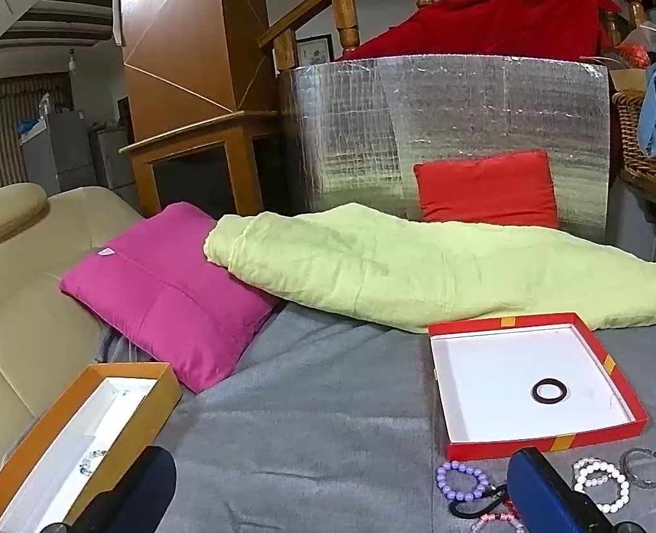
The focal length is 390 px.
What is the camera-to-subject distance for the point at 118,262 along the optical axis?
2.152 ft

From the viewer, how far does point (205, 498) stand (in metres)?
0.369

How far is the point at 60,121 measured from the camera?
343.6 centimetres

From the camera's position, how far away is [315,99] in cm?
113.8

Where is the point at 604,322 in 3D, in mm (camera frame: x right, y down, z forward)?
(479, 75, 553)

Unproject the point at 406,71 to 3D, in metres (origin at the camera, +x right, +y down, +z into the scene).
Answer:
(0.221, -0.585, 1.038)

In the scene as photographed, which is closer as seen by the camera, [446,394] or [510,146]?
[446,394]

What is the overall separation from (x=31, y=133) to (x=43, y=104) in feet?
1.197

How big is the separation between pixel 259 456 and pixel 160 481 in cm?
37.4

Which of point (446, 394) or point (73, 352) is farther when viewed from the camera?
point (73, 352)

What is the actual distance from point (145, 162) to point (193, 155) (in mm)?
174

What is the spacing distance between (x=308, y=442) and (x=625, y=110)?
41.42 inches

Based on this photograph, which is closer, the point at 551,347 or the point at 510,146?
the point at 551,347

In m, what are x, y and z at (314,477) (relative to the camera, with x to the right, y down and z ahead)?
(-0.016, 0.229, 0.382)

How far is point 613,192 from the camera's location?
0.999 meters

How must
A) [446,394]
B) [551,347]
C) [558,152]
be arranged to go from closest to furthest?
[446,394] → [551,347] → [558,152]

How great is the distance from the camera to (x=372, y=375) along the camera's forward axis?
548 millimetres

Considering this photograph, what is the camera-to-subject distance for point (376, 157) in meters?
1.176

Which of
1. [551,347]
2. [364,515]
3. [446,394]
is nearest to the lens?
[364,515]

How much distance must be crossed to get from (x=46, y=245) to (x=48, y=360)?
318 mm

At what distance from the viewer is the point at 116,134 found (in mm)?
4051

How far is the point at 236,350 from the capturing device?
64.0 cm

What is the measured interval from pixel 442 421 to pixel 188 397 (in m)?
0.387
